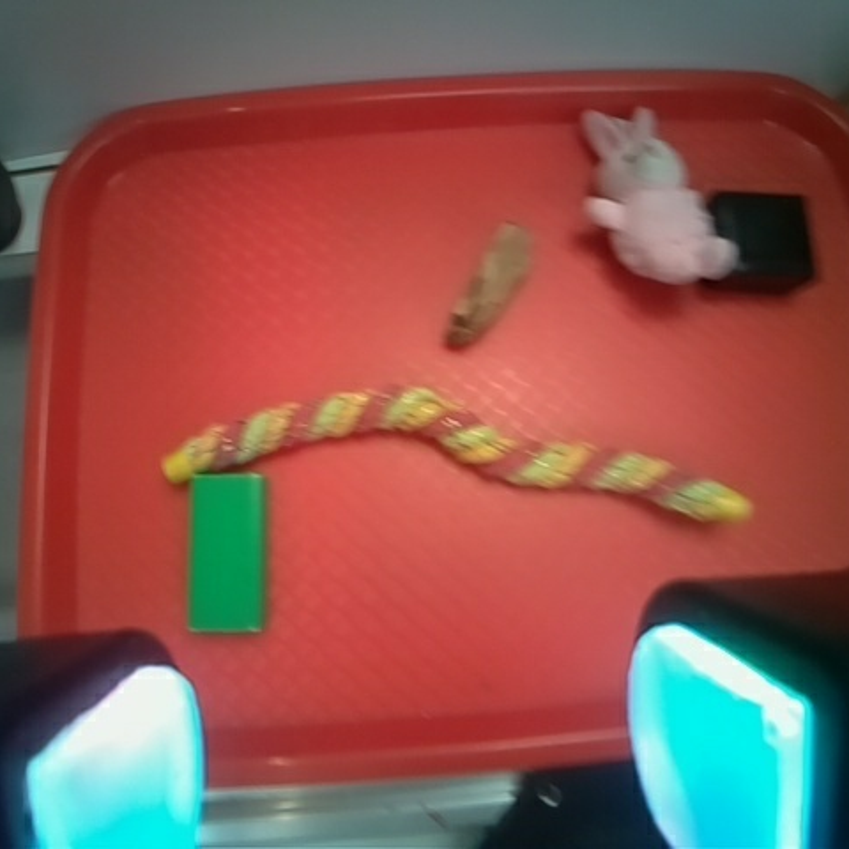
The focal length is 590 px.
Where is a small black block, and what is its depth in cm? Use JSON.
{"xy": [761, 243], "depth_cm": 24.8}
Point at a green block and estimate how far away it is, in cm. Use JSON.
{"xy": [227, 552], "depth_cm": 22.5}
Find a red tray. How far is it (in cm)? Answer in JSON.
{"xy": [345, 214], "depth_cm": 26.5}
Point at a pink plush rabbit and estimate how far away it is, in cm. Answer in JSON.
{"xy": [653, 209], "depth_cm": 23.8}
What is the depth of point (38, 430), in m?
0.232
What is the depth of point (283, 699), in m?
0.226
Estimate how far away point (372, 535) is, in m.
0.237
